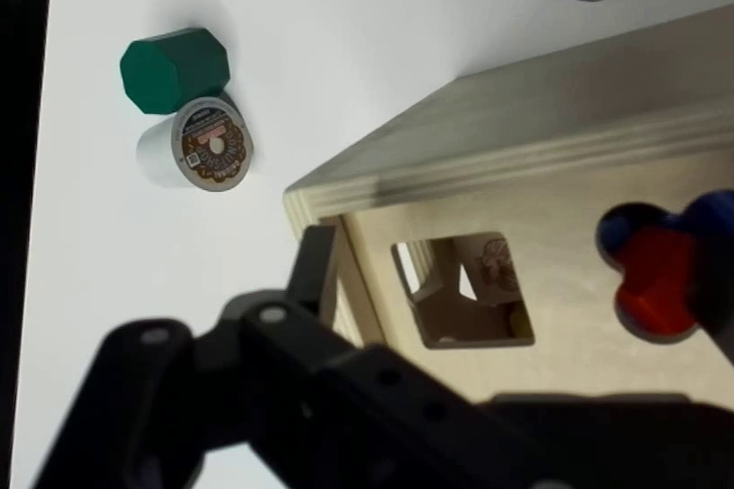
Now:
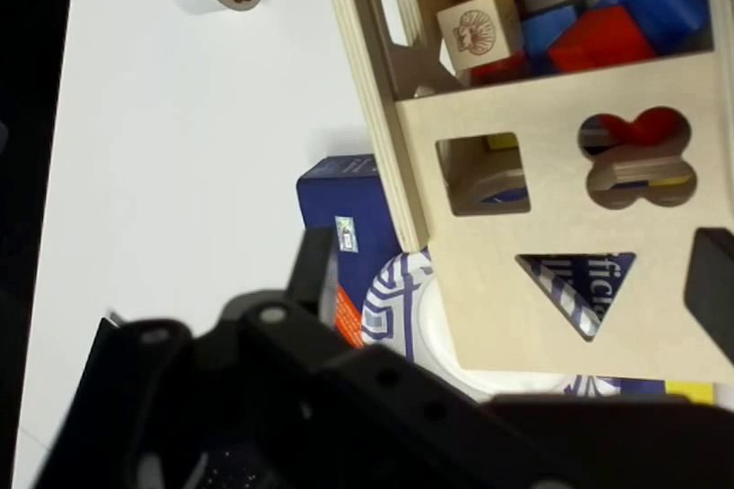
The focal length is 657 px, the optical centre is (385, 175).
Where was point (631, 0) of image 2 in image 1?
[703, 225]
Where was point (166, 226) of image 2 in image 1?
hidden
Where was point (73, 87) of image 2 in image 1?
[43, 242]
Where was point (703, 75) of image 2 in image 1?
out of view
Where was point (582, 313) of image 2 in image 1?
out of view
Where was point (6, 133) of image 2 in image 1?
out of view
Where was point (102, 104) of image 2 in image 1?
[76, 262]
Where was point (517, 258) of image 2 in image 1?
out of view
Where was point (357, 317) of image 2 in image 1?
out of view
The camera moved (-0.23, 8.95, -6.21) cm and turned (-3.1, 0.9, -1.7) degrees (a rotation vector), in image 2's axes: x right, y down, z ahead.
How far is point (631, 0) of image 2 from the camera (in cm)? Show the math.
Match in image 1: (703, 225)
Lens distortion: small
Without the rotation = (703, 225) rotated by (3.1, -0.9, 1.7) degrees = (688, 198)
Shift in y = 198 - 0 = 198 px
Pixels from centre = 198 - 175 = 23 px
Depth = (focal length * move down - pixels from centre * move ahead) / shift = (657 * 8.95 - 23 * (-6.21)) / 198 = (5880.15 - (-142.83)) / 198 = 6022.98 / 198 = 30.4 cm
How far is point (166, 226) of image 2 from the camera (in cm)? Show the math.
Match in image 1: hidden, so can't triangulate
Depth by eye ~ 56.5 cm
